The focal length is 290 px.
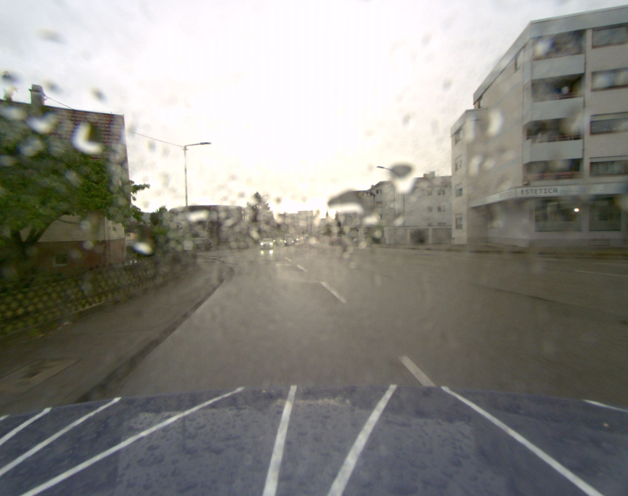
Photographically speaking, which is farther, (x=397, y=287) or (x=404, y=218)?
(x=404, y=218)

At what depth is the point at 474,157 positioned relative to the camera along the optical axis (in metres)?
28.0

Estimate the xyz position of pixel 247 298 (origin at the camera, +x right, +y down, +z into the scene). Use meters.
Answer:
(-1.85, 1.36, 7.98)

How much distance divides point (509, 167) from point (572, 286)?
19.5 m

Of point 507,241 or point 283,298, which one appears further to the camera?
point 507,241

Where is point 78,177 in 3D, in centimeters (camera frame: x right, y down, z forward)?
(-806, -240, 942)

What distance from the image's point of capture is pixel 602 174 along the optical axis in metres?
20.5

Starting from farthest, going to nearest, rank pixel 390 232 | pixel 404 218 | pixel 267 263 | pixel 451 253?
pixel 404 218, pixel 390 232, pixel 451 253, pixel 267 263

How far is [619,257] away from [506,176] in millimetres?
10804

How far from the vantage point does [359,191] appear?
7190 cm

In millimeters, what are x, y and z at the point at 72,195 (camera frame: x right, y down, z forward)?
(-6710, -1456, 7668)

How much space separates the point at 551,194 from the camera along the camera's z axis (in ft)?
63.9

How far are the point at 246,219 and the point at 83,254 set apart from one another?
48.9 m

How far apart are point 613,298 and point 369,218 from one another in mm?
59452

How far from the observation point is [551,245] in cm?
2109

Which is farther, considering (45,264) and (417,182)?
(417,182)

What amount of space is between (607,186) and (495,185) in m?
8.11

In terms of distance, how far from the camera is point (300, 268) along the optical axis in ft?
47.6

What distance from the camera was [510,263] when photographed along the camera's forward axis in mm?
13854

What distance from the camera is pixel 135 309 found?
6472mm

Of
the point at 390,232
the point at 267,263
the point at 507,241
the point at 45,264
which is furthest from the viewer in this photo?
the point at 390,232

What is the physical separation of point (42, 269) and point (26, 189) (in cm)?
733

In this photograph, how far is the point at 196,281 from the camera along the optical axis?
418 inches
